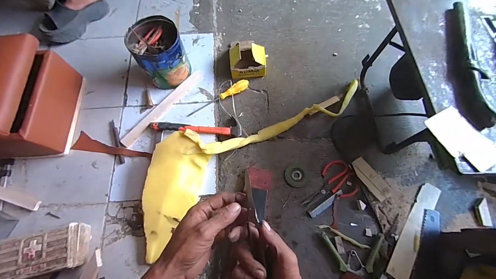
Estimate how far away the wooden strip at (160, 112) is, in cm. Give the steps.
Edges: (123, 145), (199, 73)
Real size across the view ~ 33.4 cm
Size in pixels = sqrt((199 - 123)**2 + (145 - 73)**2) = 105 px
Focal length ~ 220 px
Distance from the camera = focal length * real size / size in pixels = 220 * 33.4 / 105 = 70.0 cm
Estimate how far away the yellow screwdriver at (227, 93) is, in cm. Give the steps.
Edges: (188, 116), (247, 79)
Real size across the view ~ 22.2 cm
Size in pixels = sqrt((247 - 188)**2 + (116 - 79)**2) = 70 px
Distance from the camera = focal length * real size / size in pixels = 220 * 22.2 / 70 = 69.8 cm
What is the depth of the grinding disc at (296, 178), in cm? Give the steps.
Edges: (283, 176), (305, 176)
Real size across the view ~ 6.2 cm
Size in pixels = 305 - 283 = 22 px
Distance from the camera = focal length * real size / size in pixels = 220 * 6.2 / 22 = 62.0 cm
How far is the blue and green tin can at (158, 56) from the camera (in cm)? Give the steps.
Edges: (139, 20), (182, 82)
Real size across the view ~ 23.5 cm
Size in pixels = sqrt((182 - 139)**2 + (82 - 20)**2) = 75 px
Distance from the camera = focal length * real size / size in pixels = 220 * 23.5 / 75 = 68.9 cm
